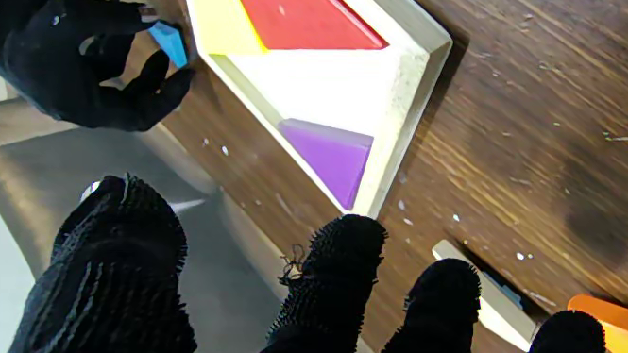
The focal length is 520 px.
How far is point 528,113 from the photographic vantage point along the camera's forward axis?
14.8 cm

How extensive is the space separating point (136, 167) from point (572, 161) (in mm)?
613

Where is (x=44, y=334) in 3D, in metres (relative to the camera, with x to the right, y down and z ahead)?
(-0.035, 0.021, 0.072)

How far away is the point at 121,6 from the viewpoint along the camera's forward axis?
37.5 cm

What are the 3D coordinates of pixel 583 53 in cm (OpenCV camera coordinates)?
(6.6, -3.0, 12.0)

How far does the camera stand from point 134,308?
0.250 feet

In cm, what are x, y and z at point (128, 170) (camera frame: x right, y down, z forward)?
(-23.0, -0.8, 67.8)

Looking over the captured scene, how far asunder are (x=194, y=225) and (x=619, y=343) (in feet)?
1.74

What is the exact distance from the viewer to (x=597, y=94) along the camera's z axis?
0.12 meters

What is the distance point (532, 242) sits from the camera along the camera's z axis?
7.15 inches

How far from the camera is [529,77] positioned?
0.14 metres

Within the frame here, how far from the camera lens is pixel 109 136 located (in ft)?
2.34

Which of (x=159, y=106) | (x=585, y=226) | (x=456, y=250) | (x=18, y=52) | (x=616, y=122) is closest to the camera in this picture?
(x=616, y=122)

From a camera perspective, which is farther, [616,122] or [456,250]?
[456,250]

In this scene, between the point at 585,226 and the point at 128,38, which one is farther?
the point at 128,38

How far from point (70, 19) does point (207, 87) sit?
0.348ft

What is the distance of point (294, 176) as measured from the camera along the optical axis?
36.5 centimetres

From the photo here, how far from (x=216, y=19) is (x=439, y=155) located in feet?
0.49

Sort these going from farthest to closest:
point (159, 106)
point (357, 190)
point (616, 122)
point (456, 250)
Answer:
point (159, 106), point (357, 190), point (456, 250), point (616, 122)

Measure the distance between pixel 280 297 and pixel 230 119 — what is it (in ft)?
0.80

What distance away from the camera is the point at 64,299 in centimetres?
7.5

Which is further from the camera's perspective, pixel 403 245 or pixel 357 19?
pixel 403 245

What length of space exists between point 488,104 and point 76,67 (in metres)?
0.32
